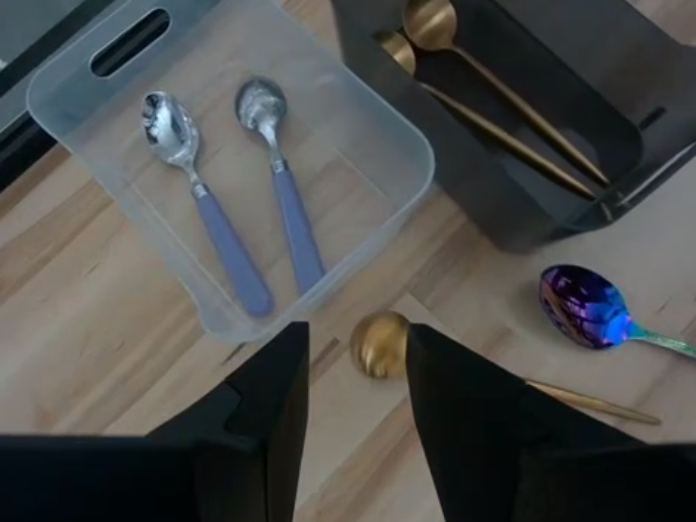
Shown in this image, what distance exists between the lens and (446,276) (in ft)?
0.981

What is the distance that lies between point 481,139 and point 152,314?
0.798 ft

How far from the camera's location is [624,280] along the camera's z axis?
0.295m

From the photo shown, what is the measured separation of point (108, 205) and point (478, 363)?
0.303 metres

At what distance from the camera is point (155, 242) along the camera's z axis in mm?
309

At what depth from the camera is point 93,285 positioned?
0.303 m

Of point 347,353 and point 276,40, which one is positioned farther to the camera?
point 276,40

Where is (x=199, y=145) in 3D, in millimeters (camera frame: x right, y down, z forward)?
(-103, -80, 326)

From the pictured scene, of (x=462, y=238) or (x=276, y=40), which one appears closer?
(x=462, y=238)

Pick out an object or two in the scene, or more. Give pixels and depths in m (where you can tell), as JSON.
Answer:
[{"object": "gold spoon", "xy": [381, 348], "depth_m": 0.283}, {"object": "clear bin", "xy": [233, 161]}]

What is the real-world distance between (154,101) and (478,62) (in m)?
0.220

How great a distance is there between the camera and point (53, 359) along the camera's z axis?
29.1cm

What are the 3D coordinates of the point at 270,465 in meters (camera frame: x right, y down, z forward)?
(-0.010, 0.027, 0.061)

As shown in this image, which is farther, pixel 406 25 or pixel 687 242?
pixel 406 25

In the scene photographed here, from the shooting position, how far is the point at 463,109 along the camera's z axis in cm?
32.4

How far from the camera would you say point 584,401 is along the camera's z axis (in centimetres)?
27.7

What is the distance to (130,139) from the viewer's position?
32.4 cm

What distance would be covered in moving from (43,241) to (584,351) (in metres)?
0.353
